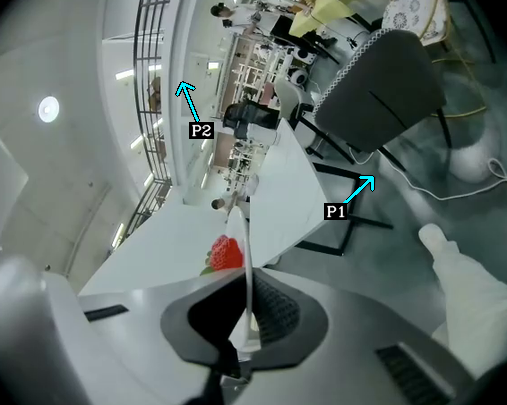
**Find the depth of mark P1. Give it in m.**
0.85 metres.

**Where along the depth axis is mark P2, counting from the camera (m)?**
2.19 metres.

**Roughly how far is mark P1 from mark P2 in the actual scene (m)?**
3.72 metres.

